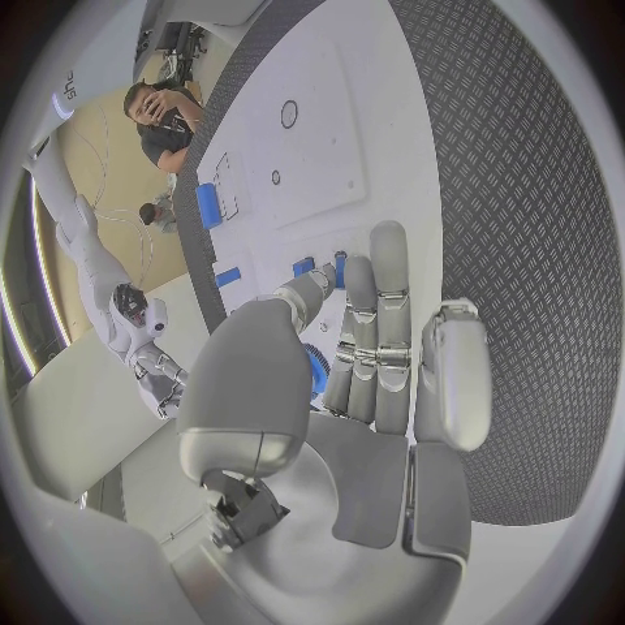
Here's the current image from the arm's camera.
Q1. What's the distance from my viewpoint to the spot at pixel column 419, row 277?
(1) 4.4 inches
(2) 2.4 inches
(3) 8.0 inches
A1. (1)

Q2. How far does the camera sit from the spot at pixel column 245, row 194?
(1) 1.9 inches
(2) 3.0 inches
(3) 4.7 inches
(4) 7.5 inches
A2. (4)

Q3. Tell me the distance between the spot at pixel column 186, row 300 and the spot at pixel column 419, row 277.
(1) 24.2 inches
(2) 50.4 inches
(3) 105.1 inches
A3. (2)

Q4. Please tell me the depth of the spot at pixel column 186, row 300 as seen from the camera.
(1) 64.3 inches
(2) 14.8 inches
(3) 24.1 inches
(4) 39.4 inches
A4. (4)

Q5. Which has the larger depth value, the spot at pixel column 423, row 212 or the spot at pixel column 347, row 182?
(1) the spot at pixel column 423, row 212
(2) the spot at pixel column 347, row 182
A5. (2)

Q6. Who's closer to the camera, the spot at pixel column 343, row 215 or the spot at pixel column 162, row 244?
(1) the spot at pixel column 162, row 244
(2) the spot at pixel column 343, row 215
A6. (2)

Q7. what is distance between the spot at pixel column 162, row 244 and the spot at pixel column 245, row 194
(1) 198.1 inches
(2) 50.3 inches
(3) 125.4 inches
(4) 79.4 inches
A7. (4)

